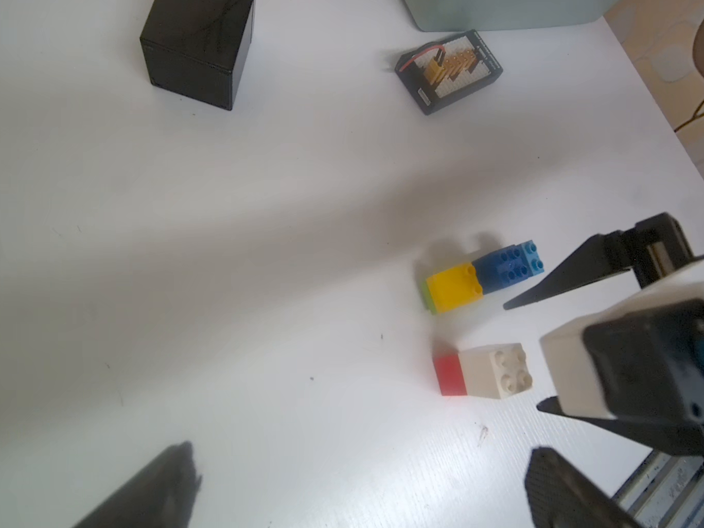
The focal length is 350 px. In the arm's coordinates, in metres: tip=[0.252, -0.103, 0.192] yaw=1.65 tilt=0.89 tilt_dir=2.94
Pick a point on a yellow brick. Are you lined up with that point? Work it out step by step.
Yellow brick: at (453, 286)
Going straight down, the gripper lands at: (281, 431)
Gap right in the image ≈ 0.136 m
Gap up in the image ≈ 0.109 m
Image right, in the arm's axes = (cos(yaw), sin(yaw)) = (cos(1.65), sin(1.65)) = (-0.079, 0.997)
Image up, in the arm's axes = (-sin(yaw), cos(yaw)) = (-0.997, -0.079)
Move = gap right × image right + gap up × image up = 0.136 × (-0.079, 0.997) + 0.109 × (-0.997, -0.079) = (-0.119, 0.127) m
Target = tip + move = (0.252, -0.103) + (-0.119, 0.127) = (0.133, 0.024) m
Distance to move = √((-0.119)² + 0.127²) = 0.174 m
Lined up (within 0.02 m)? 0.174 ≥ 0.02, so no
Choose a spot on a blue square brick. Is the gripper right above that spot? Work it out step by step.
Blue square brick: at (508, 265)
Going straight down, the gripper lands at: (281, 431)
Gap right in the image ≈ 0.178 m
Gap up in the image ≈ 0.124 m
Image right, in the arm's axes = (cos(yaw), sin(yaw)) = (cos(1.65), sin(1.65)) = (-0.079, 0.997)
Image up, in the arm's axes = (-sin(yaw), cos(yaw)) = (-0.997, -0.079)
Move = gap right × image right + gap up × image up = 0.178 × (-0.079, 0.997) + 0.124 × (-0.997, -0.079) = (-0.138, 0.168) m
Target = tip + move = (0.252, -0.103) + (-0.138, 0.168) = (0.114, 0.065) m
Distance to move = √((-0.138)² + 0.168²) = 0.217 m
Lined up (within 0.02 m)? 0.217 ≥ 0.02, so no
